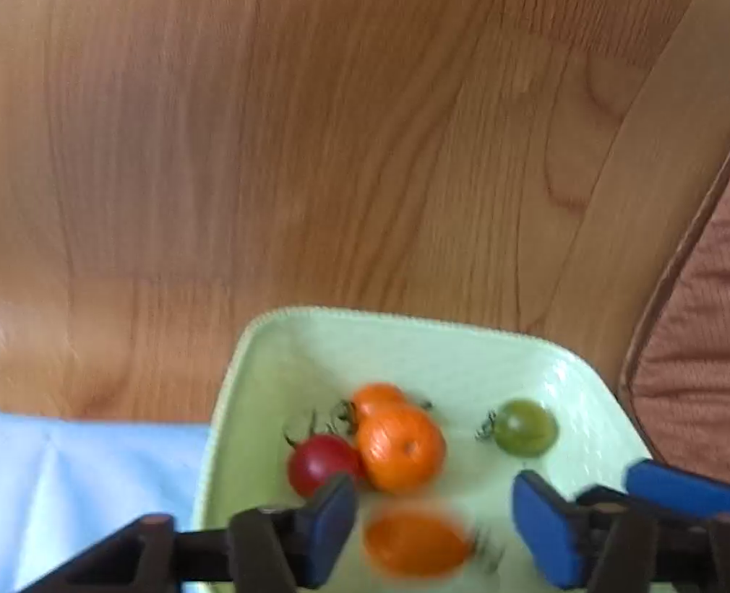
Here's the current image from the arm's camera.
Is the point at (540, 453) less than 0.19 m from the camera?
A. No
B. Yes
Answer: A
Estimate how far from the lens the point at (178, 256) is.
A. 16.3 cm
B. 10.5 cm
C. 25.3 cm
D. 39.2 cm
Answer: C
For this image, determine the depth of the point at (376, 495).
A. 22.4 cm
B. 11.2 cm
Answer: A
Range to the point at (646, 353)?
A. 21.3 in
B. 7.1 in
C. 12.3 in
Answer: C
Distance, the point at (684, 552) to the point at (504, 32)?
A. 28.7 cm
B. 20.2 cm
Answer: B
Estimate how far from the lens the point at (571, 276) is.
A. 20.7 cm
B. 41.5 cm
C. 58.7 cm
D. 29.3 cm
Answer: D
